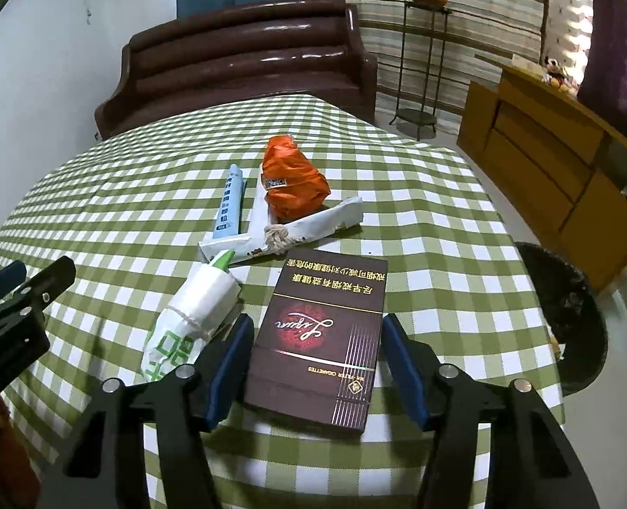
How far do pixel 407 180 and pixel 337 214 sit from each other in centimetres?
9.0

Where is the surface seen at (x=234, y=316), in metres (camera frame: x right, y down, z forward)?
(-0.045, 0.035, 0.145)

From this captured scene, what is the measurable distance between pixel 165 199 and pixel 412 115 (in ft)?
5.60

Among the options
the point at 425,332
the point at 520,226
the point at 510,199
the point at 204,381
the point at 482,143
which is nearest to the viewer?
the point at 204,381

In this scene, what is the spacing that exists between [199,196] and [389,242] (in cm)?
16.8

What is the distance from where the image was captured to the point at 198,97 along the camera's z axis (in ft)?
4.40

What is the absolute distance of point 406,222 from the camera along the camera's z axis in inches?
7.39

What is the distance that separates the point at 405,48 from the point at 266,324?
6.567ft

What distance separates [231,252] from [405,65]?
6.402 ft

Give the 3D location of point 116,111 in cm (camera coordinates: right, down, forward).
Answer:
(-136.9, -98.5, 126.7)

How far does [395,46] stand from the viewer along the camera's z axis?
4.644 feet

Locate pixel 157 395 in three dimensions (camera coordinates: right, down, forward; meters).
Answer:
(-0.047, 0.042, 0.062)

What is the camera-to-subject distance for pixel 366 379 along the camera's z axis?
0.10 metres

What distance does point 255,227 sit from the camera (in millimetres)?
185

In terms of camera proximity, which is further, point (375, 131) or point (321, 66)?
point (321, 66)

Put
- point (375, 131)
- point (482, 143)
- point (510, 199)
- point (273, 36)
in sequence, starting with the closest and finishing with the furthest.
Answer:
point (375, 131) → point (510, 199) → point (482, 143) → point (273, 36)

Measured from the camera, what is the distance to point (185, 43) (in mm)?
1316

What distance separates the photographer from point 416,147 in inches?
11.02

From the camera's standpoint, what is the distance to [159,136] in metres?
0.38

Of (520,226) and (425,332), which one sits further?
(520,226)

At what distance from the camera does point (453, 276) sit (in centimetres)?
15.4

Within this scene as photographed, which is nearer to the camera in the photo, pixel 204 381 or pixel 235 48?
pixel 204 381

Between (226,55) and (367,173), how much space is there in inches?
76.82
